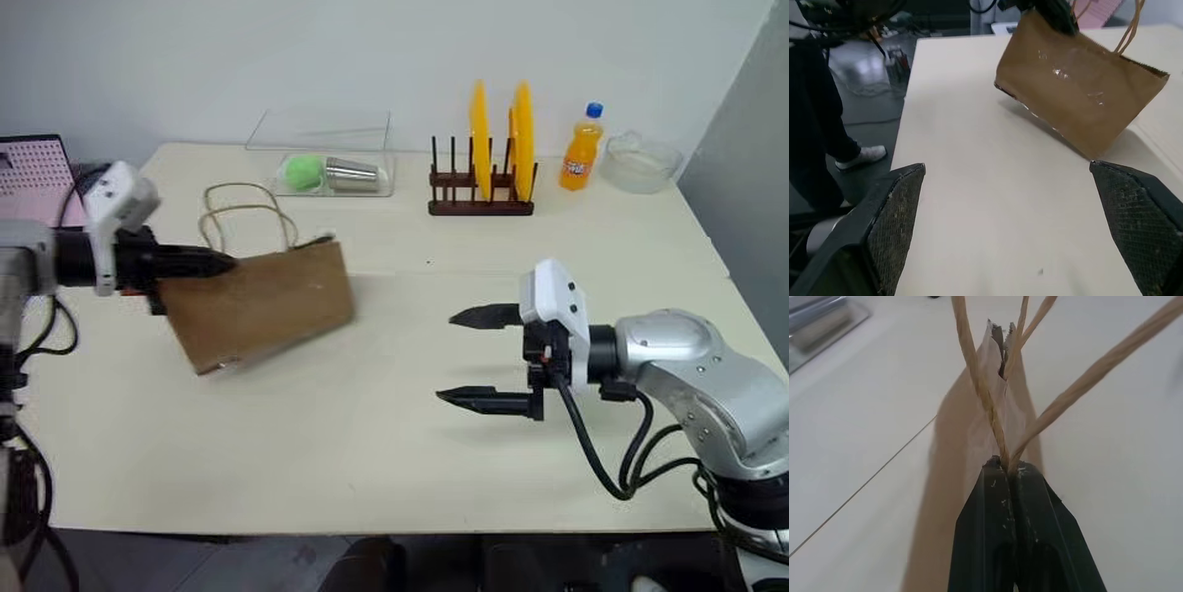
- Is it the spot at pixel (988, 473) or the spot at pixel (822, 339) that's farther from the camera?
- the spot at pixel (822, 339)
- Note to self: check how much farther the spot at pixel (851, 347) is from the camera than the spot at pixel (878, 464).
- 8.8cm
- depth of the spot at pixel (883, 495)
- 24.6cm
- In this photo, does the spot at pixel (905, 495) lie less than 50cm from the point the shot was taken from?
- yep
